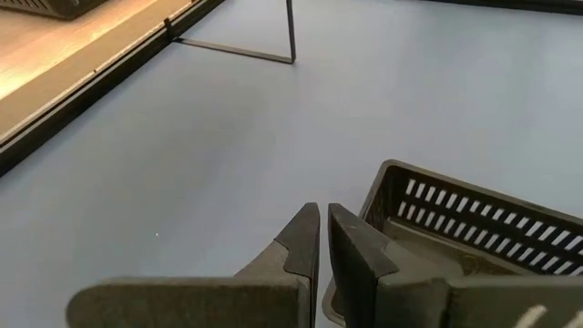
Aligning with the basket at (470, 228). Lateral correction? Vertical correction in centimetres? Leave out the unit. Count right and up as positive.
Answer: +11.5, -5.7
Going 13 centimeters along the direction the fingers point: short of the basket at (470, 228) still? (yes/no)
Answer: no
